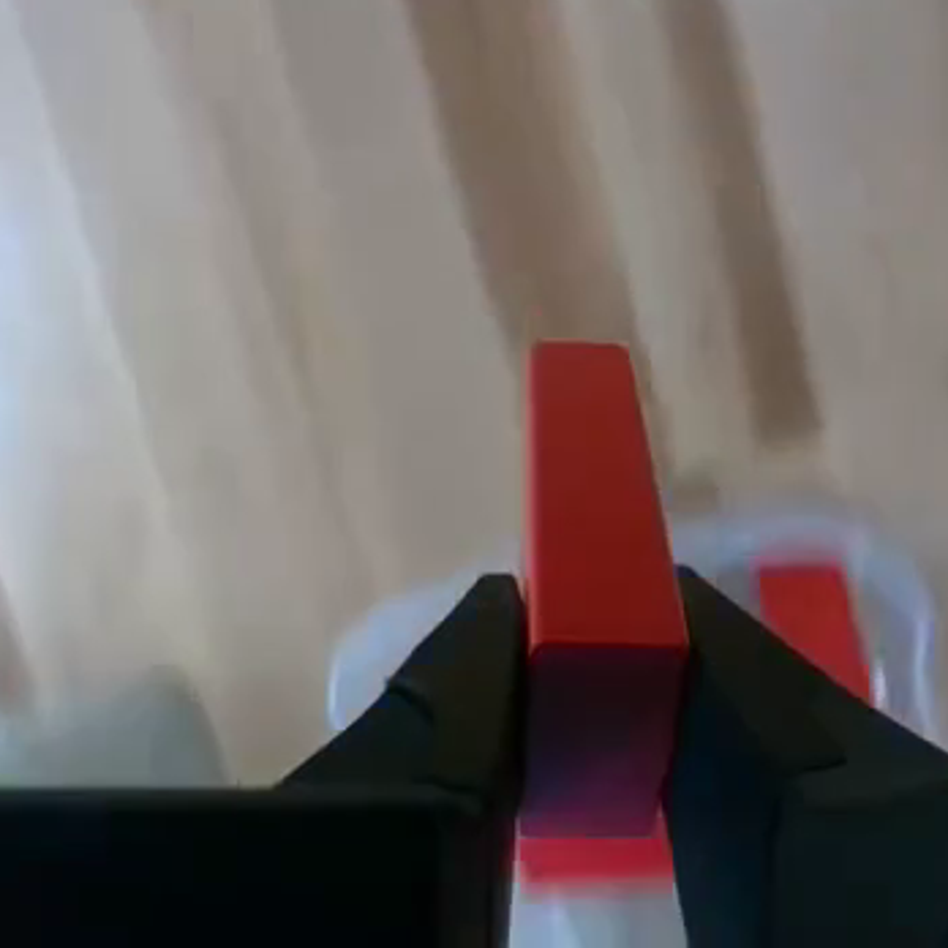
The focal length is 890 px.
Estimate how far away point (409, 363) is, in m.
0.278
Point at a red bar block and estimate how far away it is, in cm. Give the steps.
Position in the image: (597, 562)
Opposite edges: (527, 589), (677, 591)
Size in the image = √((677 - 527)² + (591 - 589)²) = 150 px
Physical size ≈ 1.5 cm
Distance = focal length × physical size / size in the image = 890 × 1.5 / 150 = 8.9 cm
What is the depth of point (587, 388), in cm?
11.8
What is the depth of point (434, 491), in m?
0.283
